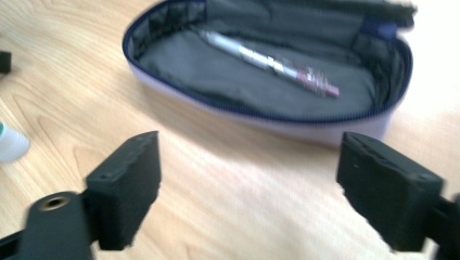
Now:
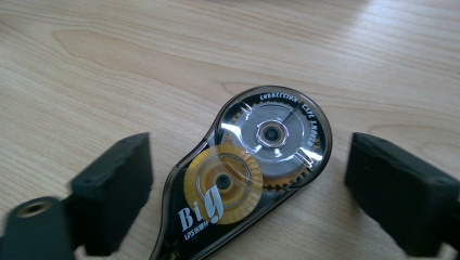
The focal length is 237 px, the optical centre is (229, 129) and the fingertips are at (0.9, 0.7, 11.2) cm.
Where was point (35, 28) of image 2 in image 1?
[62, 139]
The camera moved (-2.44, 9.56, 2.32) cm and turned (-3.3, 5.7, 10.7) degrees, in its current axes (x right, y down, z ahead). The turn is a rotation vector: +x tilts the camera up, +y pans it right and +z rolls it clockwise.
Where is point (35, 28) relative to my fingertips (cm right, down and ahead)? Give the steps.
Same point in image 1: (62, 139)
Lens distortion: small
Without the rotation = (62, 139) rotated by (3.3, -5.7, -10.7) degrees = (29, 161)
Parallax in y = 161 - 28 = 133 px
Pixels from centre = 161 - 129 = 32 px
Depth = (focal length * move down - pixels from centre * move ahead) / parallax = (237 * 9.56 - 32 * 2.32) / 133 = (2265.72 - 74.24) / 133 = 2191.48 / 133 = 16.5 cm
Right of the camera: about -13.7 cm
Down from the camera: about -7.1 cm
From the fingertips = (right, down, depth) - fingertips = (-13.7, -7.1, 16.5) - (0.9, 0.7, 11.2) = (-14.6, -7.8, 5.3) cm
Would closing now pinch that exact spot? no
